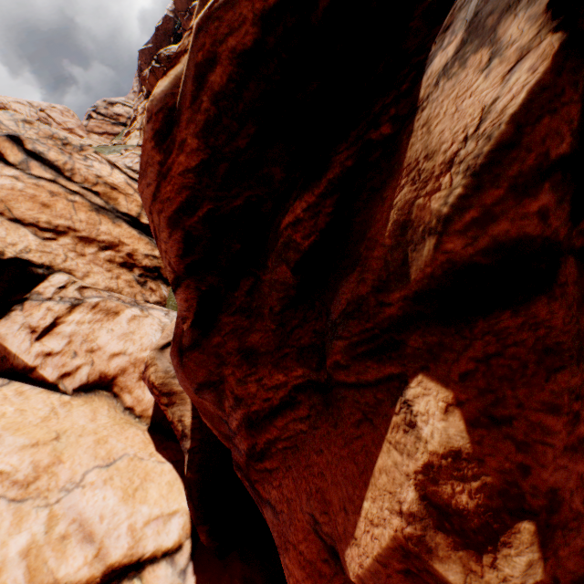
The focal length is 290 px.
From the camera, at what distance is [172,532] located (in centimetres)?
750

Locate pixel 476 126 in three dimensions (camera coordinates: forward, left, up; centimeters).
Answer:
(189, -120, 107)

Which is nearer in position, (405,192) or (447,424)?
(447,424)

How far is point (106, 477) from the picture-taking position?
27.5 feet

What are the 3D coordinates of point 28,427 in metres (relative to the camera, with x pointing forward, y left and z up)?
(9.29, 8.37, -4.31)

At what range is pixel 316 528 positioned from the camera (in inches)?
131

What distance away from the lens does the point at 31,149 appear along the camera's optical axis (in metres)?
17.0

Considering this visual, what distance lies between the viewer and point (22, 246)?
13828mm

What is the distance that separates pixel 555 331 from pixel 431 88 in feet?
6.86

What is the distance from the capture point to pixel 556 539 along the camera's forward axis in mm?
1743

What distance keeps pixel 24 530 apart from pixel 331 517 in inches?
339

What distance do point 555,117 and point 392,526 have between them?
2898 millimetres

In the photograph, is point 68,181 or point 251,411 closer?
point 251,411

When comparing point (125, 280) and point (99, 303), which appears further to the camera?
point (125, 280)

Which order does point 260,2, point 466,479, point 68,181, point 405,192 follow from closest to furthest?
1. point 466,479
2. point 405,192
3. point 260,2
4. point 68,181

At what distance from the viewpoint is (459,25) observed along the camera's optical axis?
2.27 m

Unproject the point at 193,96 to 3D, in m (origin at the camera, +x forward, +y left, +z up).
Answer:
(3.55, 1.19, 2.38)

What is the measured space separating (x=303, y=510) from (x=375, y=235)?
3289 millimetres

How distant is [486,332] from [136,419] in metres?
12.3

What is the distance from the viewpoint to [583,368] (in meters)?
1.80

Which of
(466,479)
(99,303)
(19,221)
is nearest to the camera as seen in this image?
(466,479)

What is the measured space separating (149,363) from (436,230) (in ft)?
33.6

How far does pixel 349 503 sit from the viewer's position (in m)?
2.75
